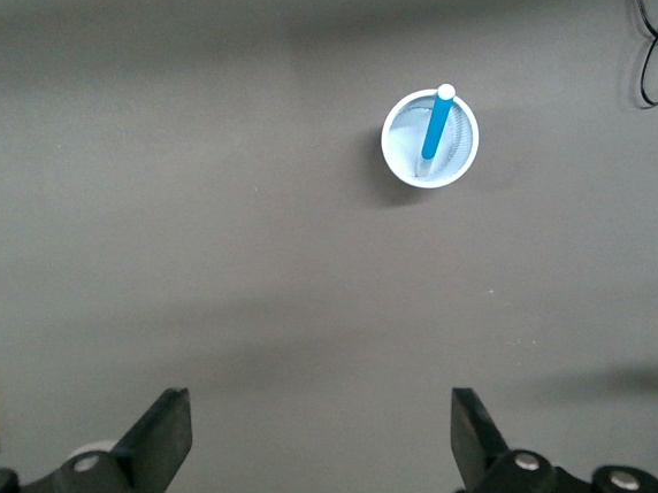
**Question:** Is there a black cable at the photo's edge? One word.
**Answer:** Yes

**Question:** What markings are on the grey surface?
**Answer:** It is mostly plain, with a few tiny pale specks.

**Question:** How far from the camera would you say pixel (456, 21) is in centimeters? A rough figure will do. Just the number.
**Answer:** 48

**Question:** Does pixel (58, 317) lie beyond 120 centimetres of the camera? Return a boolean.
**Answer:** False

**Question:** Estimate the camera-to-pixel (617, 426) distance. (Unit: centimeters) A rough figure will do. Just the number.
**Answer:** 56

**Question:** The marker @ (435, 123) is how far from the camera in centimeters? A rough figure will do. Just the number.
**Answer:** 42

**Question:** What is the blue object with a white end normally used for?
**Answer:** Writing or drawing

